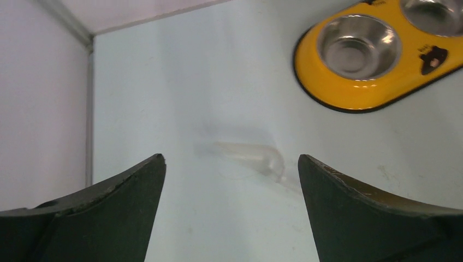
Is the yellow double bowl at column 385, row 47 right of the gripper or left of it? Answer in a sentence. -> I'd say right.
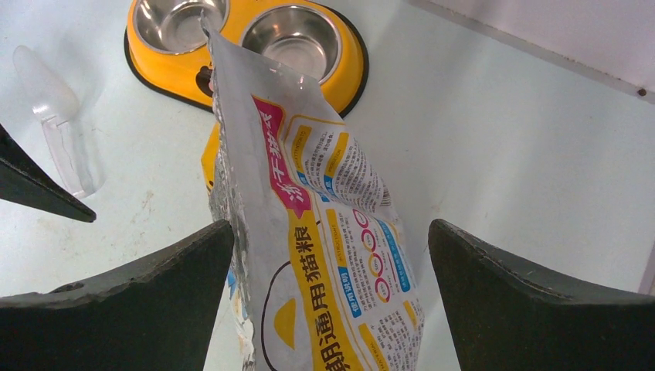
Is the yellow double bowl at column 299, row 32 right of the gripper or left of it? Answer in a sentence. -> I'd say left.
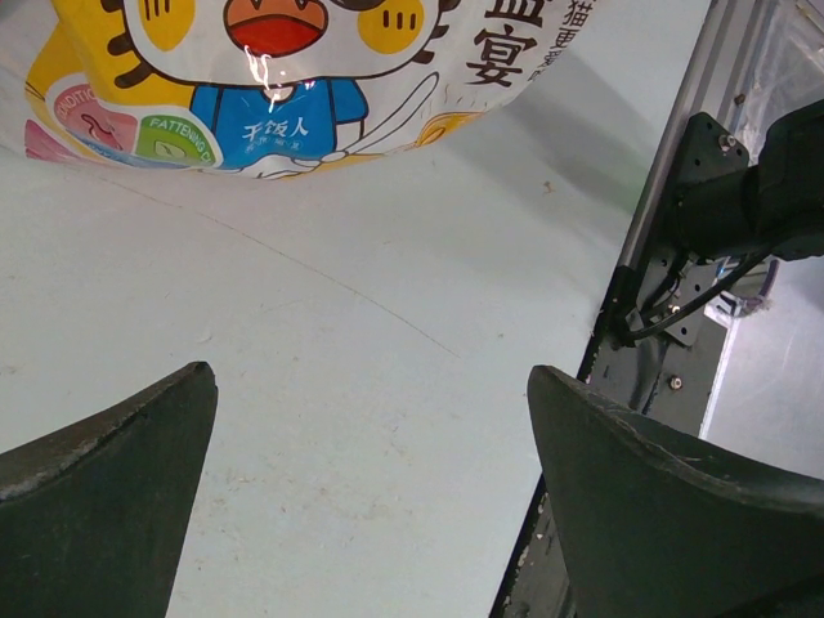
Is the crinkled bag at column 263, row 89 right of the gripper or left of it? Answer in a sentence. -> I'd say left.
